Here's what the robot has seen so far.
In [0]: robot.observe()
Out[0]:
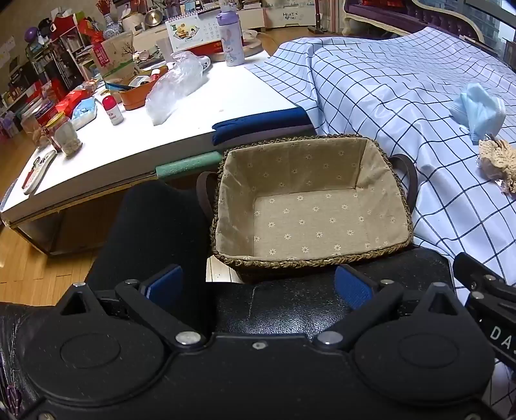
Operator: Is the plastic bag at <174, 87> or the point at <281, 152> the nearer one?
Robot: The point at <281, 152>
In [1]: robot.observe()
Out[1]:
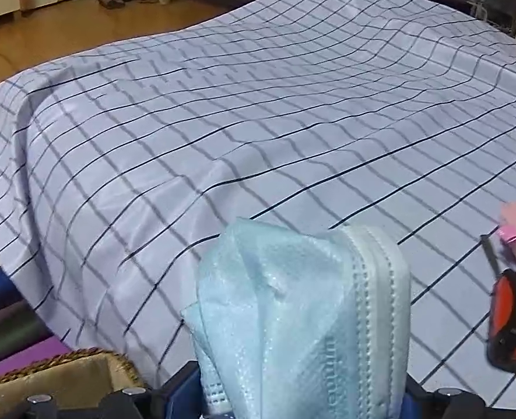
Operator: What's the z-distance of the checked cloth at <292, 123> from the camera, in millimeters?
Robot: Approx. 415mm
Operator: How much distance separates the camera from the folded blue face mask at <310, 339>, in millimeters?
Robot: Approx. 105mm
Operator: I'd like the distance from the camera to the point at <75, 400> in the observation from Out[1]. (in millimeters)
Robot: Approx. 276mm
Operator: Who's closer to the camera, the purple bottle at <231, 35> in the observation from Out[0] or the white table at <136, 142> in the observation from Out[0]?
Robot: The white table
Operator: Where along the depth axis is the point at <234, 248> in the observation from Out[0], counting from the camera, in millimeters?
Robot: Approx. 285mm
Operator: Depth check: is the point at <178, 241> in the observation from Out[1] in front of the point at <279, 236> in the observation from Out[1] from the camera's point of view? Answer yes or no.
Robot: No
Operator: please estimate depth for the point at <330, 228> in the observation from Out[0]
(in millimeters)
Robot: Approx. 342mm
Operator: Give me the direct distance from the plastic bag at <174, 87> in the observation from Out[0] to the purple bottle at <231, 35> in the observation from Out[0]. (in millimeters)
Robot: Approx. 252mm
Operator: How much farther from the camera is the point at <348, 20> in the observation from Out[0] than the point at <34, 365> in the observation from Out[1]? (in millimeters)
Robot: 1400mm
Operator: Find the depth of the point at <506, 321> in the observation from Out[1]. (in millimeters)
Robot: Approx. 212mm
